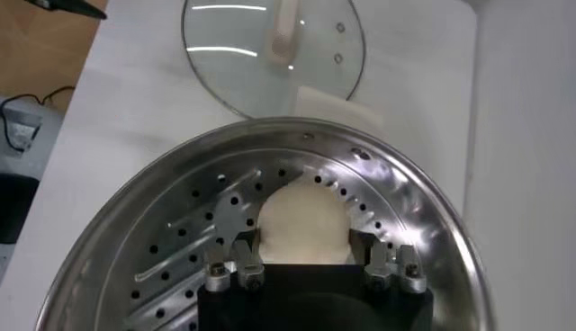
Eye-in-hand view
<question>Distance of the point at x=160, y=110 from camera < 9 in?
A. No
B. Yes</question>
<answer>A</answer>
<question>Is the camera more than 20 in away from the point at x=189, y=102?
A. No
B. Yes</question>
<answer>A</answer>
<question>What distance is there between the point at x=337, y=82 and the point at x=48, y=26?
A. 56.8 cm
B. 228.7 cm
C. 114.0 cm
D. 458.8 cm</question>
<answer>C</answer>
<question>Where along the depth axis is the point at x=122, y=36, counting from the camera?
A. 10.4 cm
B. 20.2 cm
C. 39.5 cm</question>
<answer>C</answer>
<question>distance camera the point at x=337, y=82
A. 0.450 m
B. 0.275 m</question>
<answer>A</answer>
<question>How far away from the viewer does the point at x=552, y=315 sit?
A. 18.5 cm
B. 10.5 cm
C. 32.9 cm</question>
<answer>C</answer>
